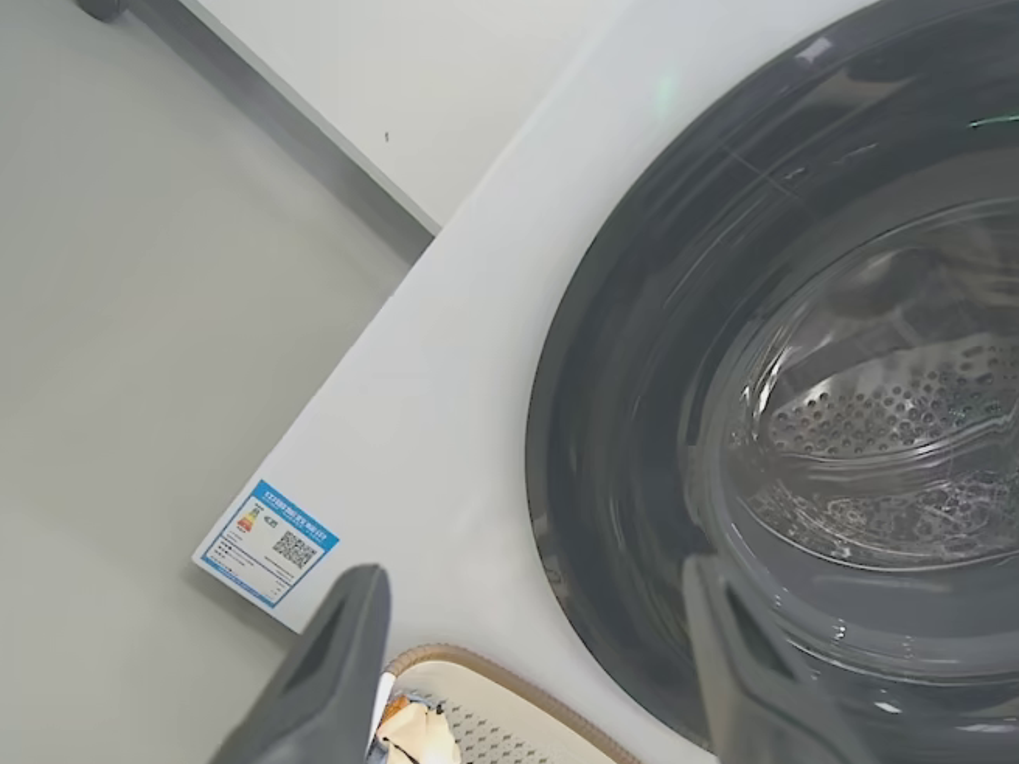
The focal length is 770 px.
[request] When the washing machine seen at (957, 292) is moved to the blue label sticker, does it go right or left in the photo?
[reply] Left
[request] Is the blue label sticker too wide to go between the gripper's fingers at their full opening of 100 mm?
[reply] No
[request] Ignoring horizontal offset, is the blue label sticker down or up from the washing machine seen at (957, 292) in the frame?
[reply] Down
